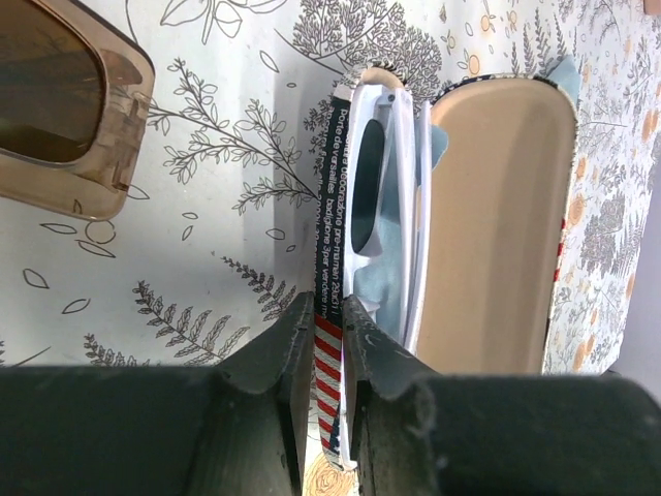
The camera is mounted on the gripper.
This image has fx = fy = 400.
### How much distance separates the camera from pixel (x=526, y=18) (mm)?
248mm.

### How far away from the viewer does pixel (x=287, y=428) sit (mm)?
67mm.

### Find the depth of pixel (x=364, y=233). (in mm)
144mm.

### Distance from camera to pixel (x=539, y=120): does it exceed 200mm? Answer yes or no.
No.

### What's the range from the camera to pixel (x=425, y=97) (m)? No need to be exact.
0.19m.

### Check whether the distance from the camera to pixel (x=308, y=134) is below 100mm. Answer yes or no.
No.

